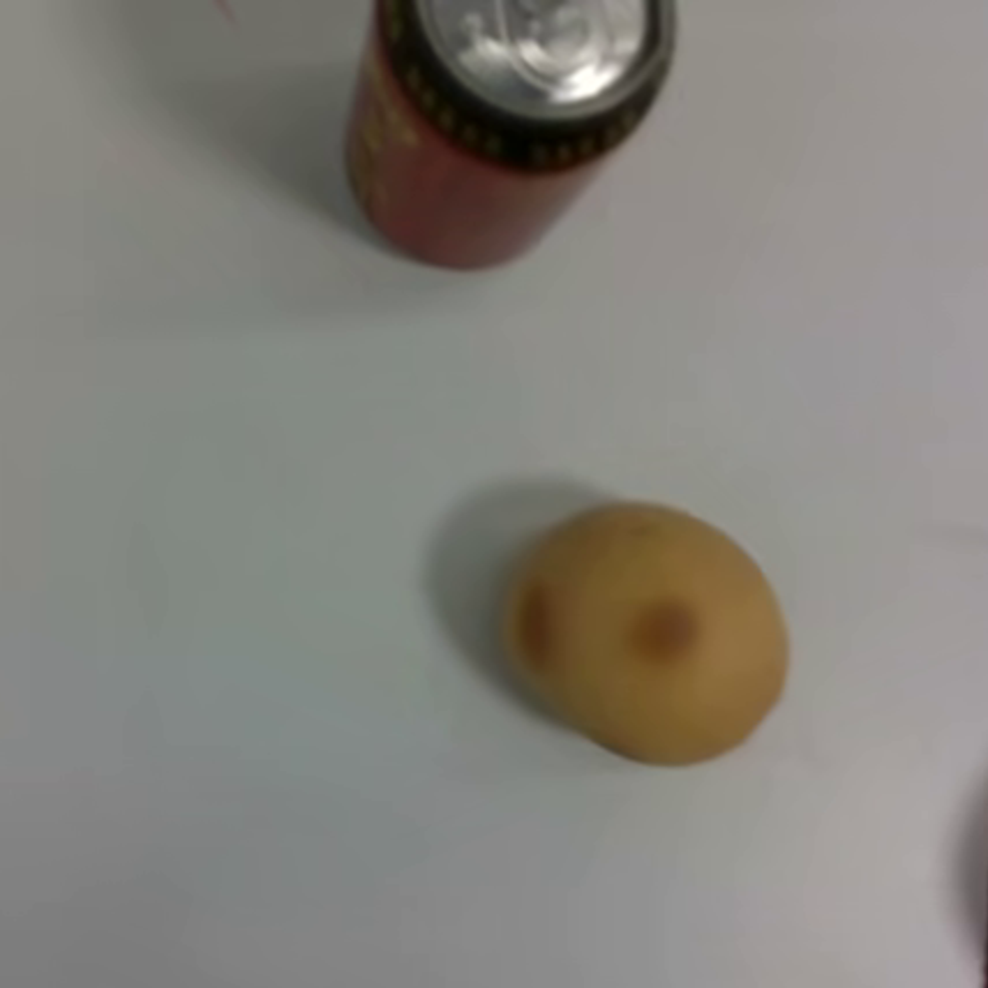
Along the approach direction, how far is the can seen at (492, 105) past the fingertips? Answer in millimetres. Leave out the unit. 195
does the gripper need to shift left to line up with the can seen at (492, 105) No.
